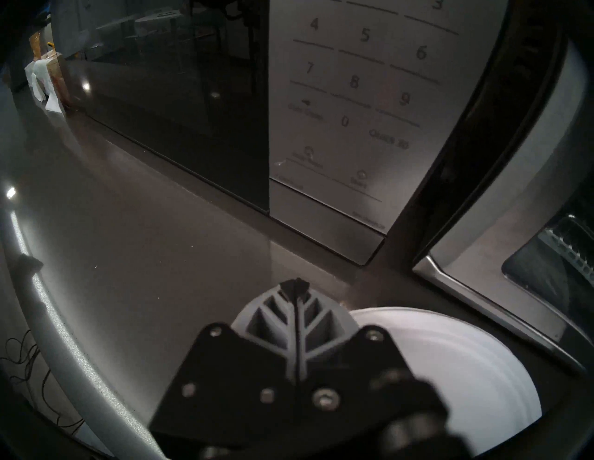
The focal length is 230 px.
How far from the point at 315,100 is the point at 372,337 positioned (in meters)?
0.10

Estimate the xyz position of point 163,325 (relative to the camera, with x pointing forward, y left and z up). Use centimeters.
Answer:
(14.3, 8.9, -6.9)

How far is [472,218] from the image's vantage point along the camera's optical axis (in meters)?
0.10

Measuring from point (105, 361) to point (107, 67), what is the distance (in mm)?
256

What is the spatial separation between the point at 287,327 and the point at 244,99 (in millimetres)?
117

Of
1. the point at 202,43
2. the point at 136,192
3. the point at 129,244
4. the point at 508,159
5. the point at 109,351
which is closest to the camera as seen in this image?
the point at 508,159

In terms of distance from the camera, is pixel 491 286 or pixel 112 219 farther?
pixel 112 219

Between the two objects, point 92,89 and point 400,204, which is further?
point 92,89

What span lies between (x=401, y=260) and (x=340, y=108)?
14.1 cm

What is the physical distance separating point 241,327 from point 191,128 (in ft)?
0.50

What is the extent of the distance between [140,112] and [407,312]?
281 millimetres

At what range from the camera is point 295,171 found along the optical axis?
0.444 feet

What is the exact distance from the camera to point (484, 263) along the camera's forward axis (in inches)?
4.06

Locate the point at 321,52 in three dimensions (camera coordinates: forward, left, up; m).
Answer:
(0.082, -0.011, 0.068)

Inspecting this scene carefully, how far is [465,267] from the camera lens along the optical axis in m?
0.11

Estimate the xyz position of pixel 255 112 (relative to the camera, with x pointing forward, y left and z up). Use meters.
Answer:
(0.122, 0.021, 0.063)

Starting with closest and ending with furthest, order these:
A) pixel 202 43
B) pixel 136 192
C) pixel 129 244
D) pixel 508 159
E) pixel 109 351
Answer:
pixel 508 159 → pixel 202 43 → pixel 109 351 → pixel 129 244 → pixel 136 192

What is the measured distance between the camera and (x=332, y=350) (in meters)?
0.07

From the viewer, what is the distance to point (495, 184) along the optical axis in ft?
0.28

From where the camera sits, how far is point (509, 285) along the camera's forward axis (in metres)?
0.10

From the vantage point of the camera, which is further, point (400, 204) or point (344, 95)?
point (400, 204)

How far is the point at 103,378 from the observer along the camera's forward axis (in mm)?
116

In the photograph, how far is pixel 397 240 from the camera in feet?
0.65
